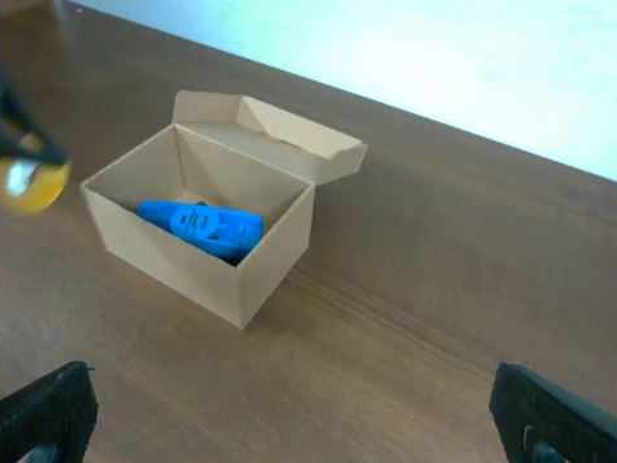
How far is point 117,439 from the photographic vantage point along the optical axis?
344mm

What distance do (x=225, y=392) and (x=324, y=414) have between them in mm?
92

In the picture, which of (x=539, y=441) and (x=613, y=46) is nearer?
(x=539, y=441)

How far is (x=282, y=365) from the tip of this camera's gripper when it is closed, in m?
0.320

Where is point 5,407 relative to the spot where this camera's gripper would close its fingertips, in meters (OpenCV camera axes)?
(-0.048, -0.005, -0.027)

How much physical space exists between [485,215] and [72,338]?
512 mm

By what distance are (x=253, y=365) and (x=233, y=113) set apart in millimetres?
351

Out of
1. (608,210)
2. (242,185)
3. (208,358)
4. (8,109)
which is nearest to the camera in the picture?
(8,109)

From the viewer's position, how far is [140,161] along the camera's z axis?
1.498 feet

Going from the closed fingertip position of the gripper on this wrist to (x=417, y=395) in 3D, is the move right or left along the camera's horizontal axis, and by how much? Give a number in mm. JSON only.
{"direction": "right", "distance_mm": 104}

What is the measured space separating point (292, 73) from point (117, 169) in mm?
460

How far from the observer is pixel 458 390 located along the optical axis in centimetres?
39.7

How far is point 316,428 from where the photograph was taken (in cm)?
36.4

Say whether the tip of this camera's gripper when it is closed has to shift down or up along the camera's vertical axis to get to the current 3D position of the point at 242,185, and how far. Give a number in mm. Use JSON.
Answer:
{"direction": "up", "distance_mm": 88}

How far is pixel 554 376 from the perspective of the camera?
41.6 centimetres

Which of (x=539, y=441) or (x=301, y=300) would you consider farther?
(x=301, y=300)

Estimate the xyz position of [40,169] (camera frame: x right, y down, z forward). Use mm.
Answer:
(-193, -45, 293)

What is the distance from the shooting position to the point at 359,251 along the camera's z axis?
505 mm

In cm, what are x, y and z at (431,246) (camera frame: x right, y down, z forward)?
(15.2, 1.8, 52.1)

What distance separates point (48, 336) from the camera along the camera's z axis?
40.0 cm

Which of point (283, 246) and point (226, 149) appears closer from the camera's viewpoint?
point (283, 246)

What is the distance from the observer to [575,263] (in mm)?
519

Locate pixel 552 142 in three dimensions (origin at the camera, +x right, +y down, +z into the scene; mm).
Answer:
(376, -138, 649)

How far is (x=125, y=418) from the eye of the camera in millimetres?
356

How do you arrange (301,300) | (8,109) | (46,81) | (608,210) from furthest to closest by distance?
1. (46,81)
2. (608,210)
3. (301,300)
4. (8,109)

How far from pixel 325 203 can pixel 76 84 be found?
507mm

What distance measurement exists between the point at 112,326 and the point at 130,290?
44mm
